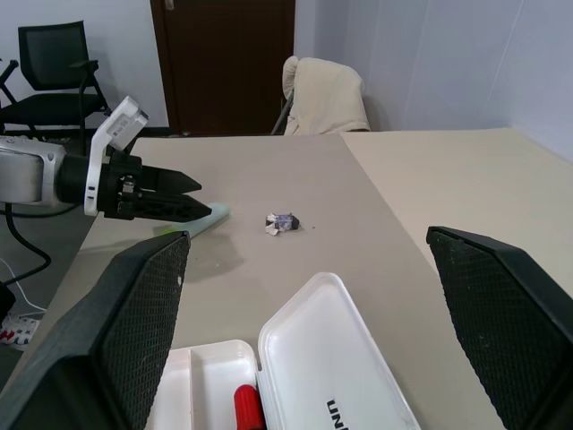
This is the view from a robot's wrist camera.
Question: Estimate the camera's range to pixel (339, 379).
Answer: roughly 21 cm

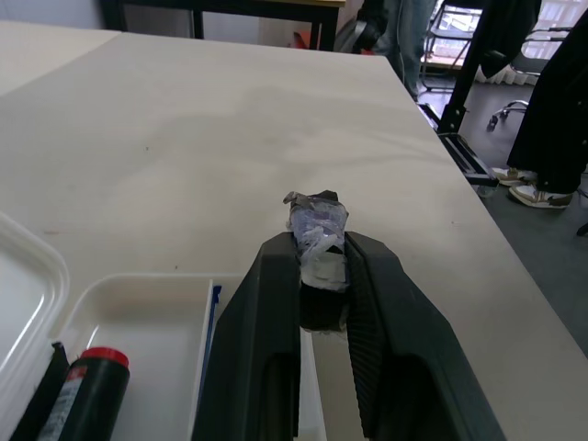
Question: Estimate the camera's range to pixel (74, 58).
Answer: roughly 42 cm

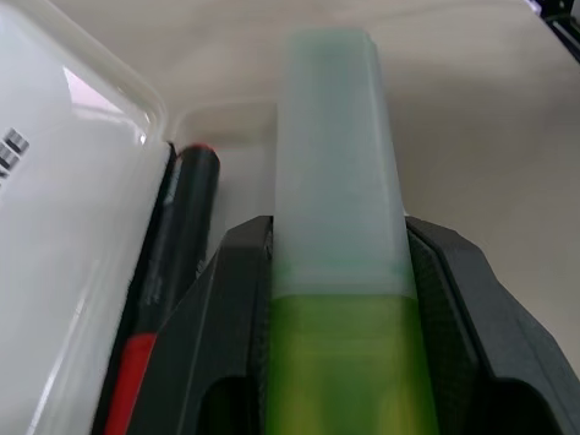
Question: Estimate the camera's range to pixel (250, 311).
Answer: roughly 7 cm

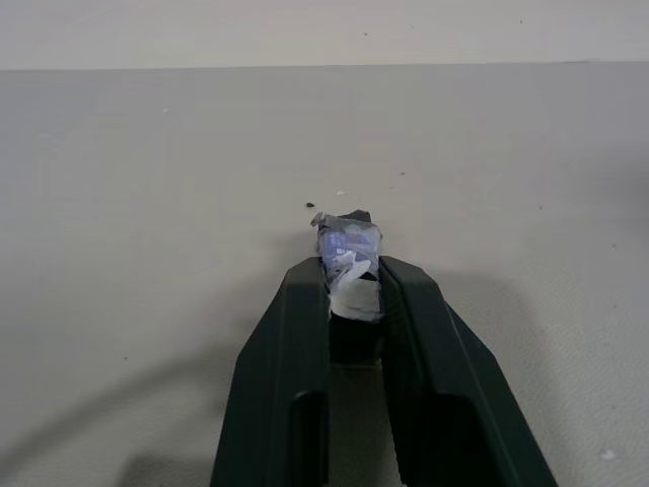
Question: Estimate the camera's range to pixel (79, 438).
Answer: roughly 8 cm

